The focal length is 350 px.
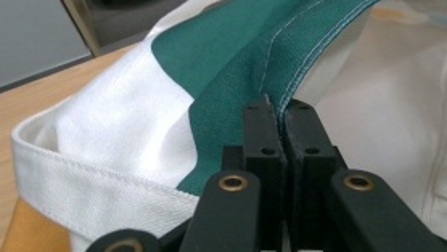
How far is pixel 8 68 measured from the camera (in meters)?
1.388

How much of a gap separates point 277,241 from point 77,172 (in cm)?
5.7

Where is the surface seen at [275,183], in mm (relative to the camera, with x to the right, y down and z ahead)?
(12, 13, 78)

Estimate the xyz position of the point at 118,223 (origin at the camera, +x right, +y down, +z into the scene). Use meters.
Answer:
(-0.027, 0.026, 0.094)

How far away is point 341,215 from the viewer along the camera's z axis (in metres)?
0.064

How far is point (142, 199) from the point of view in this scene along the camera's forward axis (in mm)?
91

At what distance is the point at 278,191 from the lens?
79 millimetres

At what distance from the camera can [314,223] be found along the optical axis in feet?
0.254

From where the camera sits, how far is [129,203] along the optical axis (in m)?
0.092

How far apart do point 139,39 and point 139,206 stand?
1.629 meters

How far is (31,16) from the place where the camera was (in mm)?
1291

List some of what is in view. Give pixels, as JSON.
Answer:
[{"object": "bag", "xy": [140, 114]}]

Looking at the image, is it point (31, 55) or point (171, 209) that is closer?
point (171, 209)

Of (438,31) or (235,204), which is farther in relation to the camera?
(438,31)

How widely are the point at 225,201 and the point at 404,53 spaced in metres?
0.158

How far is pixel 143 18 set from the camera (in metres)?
1.736

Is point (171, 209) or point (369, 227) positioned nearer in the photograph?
point (369, 227)
